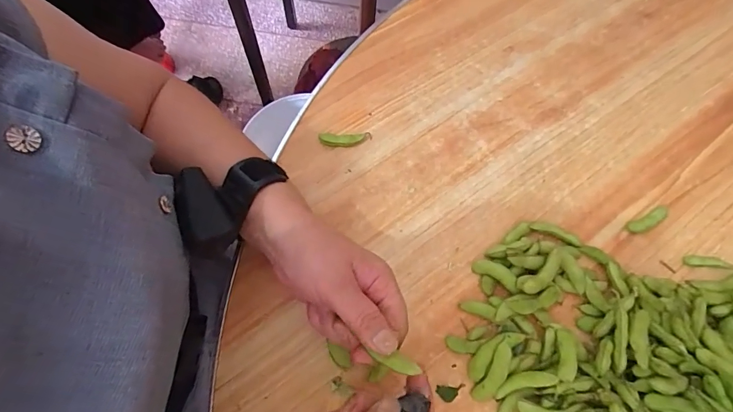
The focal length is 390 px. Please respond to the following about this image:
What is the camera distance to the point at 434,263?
36.5 centimetres

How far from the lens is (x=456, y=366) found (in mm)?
333

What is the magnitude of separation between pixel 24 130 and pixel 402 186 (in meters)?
0.287

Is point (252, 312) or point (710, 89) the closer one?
point (252, 312)

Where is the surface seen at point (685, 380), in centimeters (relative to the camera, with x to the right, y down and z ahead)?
(24.4, 13.3, 29.9)

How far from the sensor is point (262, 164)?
316 millimetres

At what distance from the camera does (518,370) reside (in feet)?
1.069

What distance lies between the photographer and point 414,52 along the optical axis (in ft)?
1.472

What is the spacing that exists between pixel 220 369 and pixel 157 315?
0.416ft

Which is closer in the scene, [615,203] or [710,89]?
[615,203]

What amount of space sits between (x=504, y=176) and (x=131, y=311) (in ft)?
1.111

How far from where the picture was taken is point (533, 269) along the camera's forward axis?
346 mm

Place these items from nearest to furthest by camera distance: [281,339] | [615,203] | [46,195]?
[46,195], [281,339], [615,203]

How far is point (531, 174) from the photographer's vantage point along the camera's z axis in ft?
1.316

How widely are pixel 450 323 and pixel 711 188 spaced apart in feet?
1.040

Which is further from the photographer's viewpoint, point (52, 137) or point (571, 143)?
point (571, 143)

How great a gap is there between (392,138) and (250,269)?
192 mm

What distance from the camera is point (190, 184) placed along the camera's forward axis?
294 mm

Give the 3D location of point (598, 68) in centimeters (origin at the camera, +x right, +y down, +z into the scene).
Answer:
(26.9, -15.9, 45.2)

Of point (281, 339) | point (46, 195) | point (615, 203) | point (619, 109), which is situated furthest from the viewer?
point (619, 109)

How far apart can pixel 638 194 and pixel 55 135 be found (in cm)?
48.0

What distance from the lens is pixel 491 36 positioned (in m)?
0.467

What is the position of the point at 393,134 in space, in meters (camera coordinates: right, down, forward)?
(0.029, -0.075, 0.411)
